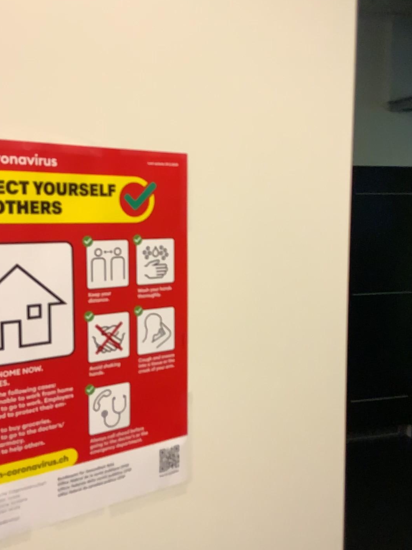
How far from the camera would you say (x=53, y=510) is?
70 cm

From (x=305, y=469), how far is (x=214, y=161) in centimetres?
48

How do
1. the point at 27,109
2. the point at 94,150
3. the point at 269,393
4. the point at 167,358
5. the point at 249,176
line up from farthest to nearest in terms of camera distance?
the point at 269,393
the point at 249,176
the point at 167,358
the point at 94,150
the point at 27,109

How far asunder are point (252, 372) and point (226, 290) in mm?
127

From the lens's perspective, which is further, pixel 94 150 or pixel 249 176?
pixel 249 176

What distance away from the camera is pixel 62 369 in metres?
0.69

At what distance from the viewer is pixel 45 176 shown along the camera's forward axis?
25.8 inches

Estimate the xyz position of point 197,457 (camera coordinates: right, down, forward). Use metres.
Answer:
(-0.01, 0.24, 0.81)

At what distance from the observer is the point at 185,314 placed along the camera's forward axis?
78cm

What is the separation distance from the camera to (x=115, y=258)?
2.31ft

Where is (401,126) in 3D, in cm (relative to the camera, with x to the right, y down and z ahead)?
(151, -114, 475)

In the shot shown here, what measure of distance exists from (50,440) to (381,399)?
387cm

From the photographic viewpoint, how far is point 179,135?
2.46ft

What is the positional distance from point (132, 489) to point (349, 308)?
3612mm

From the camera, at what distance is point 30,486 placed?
2.22 ft

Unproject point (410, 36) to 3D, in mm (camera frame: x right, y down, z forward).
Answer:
(1564, -1824, 4705)

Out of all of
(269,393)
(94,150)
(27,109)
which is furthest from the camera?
(269,393)

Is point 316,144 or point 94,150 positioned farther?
point 316,144

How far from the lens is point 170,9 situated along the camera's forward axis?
0.72m

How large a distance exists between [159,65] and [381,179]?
3622 millimetres

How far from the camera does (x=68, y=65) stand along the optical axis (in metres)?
0.66

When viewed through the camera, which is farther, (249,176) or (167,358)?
(249,176)

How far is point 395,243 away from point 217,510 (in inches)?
142
